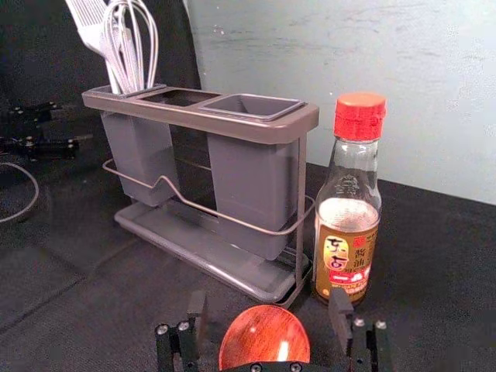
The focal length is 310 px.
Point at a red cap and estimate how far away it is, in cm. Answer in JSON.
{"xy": [360, 111], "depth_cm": 18.0}
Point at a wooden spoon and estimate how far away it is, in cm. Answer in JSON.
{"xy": [266, 333], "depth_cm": 21.2}
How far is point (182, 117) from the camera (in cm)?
22.3
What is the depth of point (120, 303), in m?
0.274
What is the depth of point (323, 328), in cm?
24.3
